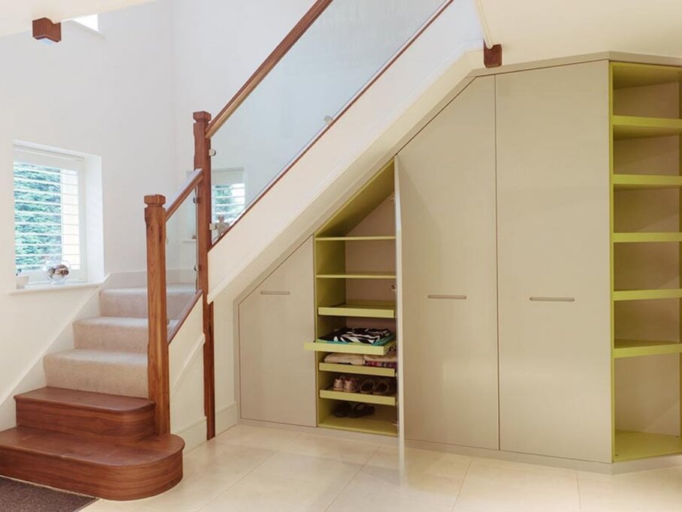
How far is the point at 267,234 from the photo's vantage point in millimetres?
3075

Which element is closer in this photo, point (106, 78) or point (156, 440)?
point (156, 440)

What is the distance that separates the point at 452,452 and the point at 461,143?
6.28 ft

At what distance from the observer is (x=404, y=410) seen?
306 cm

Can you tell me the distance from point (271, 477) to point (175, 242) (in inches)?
61.1

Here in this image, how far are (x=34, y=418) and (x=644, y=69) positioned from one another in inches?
162

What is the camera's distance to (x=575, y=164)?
2.68m

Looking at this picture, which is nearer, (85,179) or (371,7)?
(371,7)

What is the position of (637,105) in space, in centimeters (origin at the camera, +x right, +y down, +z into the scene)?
(190, -96, 299)

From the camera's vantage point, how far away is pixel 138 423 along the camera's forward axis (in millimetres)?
2693

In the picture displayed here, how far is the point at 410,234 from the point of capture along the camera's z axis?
9.88 feet

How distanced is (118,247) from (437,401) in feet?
9.43

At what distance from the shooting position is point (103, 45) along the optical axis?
12.8 ft

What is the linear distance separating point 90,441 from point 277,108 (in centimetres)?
231

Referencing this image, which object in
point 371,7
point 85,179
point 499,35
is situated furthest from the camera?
point 85,179

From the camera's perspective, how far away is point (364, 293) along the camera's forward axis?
3747 millimetres

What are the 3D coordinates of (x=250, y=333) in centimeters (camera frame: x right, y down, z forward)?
(-66, 57, 350)

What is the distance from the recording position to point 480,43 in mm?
2566

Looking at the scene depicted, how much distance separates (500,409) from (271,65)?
8.45ft

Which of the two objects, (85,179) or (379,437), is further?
(85,179)

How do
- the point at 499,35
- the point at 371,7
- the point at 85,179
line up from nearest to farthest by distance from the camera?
the point at 499,35
the point at 371,7
the point at 85,179

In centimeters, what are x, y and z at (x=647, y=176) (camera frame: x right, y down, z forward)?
(176, -46, 269)

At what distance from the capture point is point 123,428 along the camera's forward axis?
2661mm
